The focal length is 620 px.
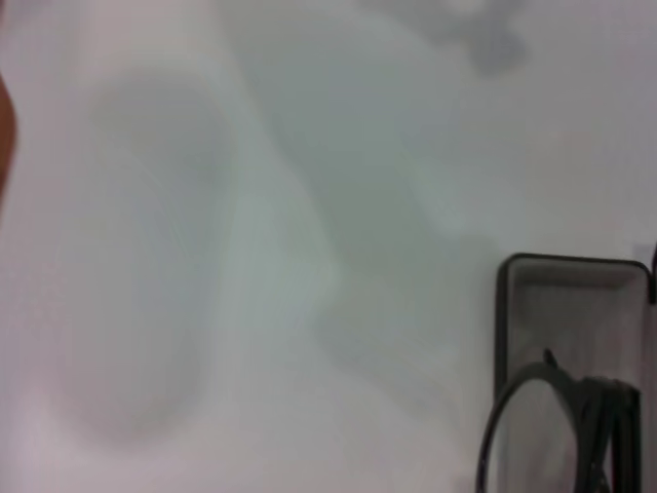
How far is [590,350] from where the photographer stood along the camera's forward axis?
305 millimetres

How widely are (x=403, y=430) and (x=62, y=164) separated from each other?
210mm

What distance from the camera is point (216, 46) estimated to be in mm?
328

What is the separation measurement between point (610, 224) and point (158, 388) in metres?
0.24

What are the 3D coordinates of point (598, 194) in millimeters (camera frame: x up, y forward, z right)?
(28, 322, 135)

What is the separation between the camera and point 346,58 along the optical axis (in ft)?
1.08

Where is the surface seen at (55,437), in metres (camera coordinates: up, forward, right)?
(-0.084, 0.282, -0.125)

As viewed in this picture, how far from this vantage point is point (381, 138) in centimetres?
32.1

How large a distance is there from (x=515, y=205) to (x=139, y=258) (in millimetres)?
189

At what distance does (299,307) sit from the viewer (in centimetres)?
30.0

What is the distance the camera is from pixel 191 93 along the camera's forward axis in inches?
12.63

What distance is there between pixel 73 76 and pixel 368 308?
0.19 meters

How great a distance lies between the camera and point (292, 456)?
0.29 meters

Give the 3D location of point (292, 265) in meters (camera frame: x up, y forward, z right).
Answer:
(-0.008, 0.304, -0.021)

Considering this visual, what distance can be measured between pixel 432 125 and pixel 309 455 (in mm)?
175

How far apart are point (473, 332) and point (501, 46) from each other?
0.508ft

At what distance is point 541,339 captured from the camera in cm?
30.4

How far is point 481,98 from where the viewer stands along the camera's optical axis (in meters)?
0.33
